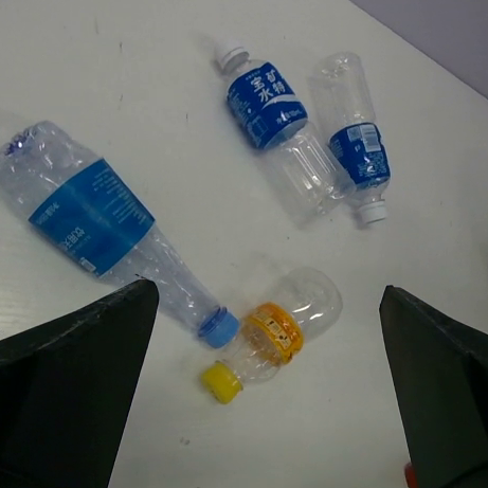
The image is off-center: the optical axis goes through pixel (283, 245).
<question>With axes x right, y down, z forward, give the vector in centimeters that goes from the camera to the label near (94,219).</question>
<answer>-13.1, -1.8, 28.6</answer>
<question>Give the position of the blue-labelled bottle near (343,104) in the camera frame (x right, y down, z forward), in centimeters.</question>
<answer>7.6, -17.8, 52.5</answer>
